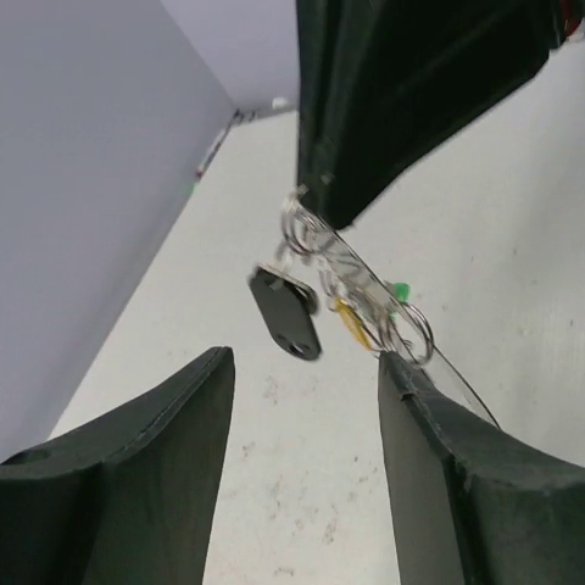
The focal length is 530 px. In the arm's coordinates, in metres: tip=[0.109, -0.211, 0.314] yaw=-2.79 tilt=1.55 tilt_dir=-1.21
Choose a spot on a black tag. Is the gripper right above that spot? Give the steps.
Black tag: at (284, 297)
Where the gripper would land: (520, 567)
Error right in the image ≈ -0.011 m
Error up in the image ≈ 0.028 m
Image right, in the arm's axes = (cos(yaw), sin(yaw)) = (cos(-2.79), sin(-2.79)) = (-0.939, -0.344)
Image up, in the arm's axes = (-sin(yaw), cos(yaw)) = (0.344, -0.939)
Move = error right × image right + error up × image up = -0.011 × (-0.939, -0.344) + 0.028 × (0.344, -0.939) = (0.020, -0.023) m
Goal = tip + move = (0.109, -0.211) + (0.020, -0.023) = (0.129, -0.234) m
Distance to move = √(0.020² + (-0.023)²) = 0.030 m
Lined up (within 0.02 m)? 0.030 ≥ 0.02, so no
